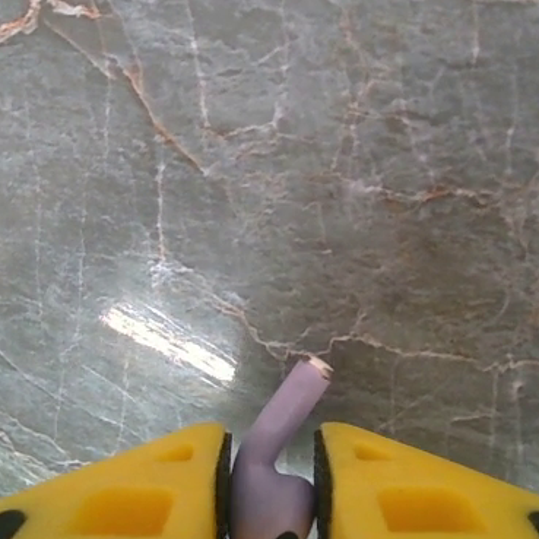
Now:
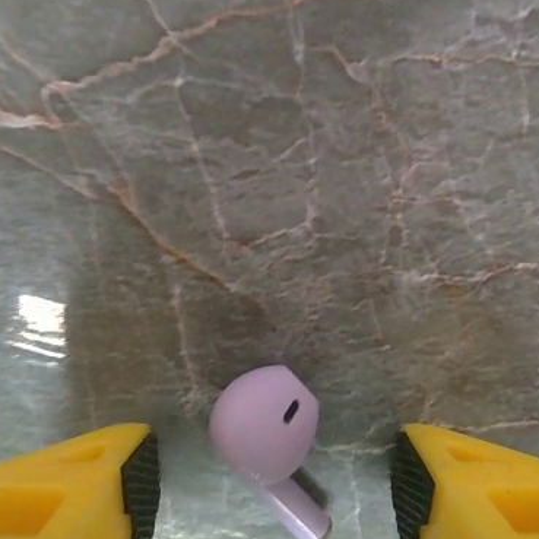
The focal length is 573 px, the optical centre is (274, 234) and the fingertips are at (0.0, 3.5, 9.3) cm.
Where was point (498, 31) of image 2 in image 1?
out of view
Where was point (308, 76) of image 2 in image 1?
out of view
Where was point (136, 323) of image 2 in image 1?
[126, 192]
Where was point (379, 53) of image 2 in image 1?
out of view
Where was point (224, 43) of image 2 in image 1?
out of view
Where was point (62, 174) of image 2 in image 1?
[92, 56]
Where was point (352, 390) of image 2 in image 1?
[293, 288]
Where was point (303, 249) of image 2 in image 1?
[267, 145]
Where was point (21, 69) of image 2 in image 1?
out of view
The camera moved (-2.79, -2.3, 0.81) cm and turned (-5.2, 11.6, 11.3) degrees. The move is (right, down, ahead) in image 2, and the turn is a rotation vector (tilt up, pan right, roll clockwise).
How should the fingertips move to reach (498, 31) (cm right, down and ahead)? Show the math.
Same point in image 1: out of view, so can't triangulate
Estimated depth ≈ 7.3 cm
Right of the camera = (x - centre x) × depth / focal length = (498 - 274) × 7.3 / 573 = 2.9 cm
Down from the camera = (y - centre y) × depth / focal length = (31 - 234) × 7.3 / 573 = -2.6 cm
From the fingertips = (right, down, depth) - fingertips = (2.9, -2.6, 7.3) - (0.0, 3.5, 9.3) = (2.9, -6.1, -2.0) cm
Between the fingers? no
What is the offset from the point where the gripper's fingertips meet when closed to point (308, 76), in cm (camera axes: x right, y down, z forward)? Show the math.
Same point in image 1: out of view, so can't triangulate
Estimated depth ≈ 7.6 cm
Right of the camera = (x - centre x) × depth / focal length = (308 - 274) × 7.6 / 573 = 0.5 cm
Down from the camera = (y - centre y) × depth / focal length = (76 - 234) × 7.6 / 573 = -2.1 cm
From the fingertips = (right, down, depth) - fingertips = (0.5, -2.1, 7.6) - (0.0, 3.5, 9.3) = (0.5, -5.6, -1.7) cm
Between the fingers? no
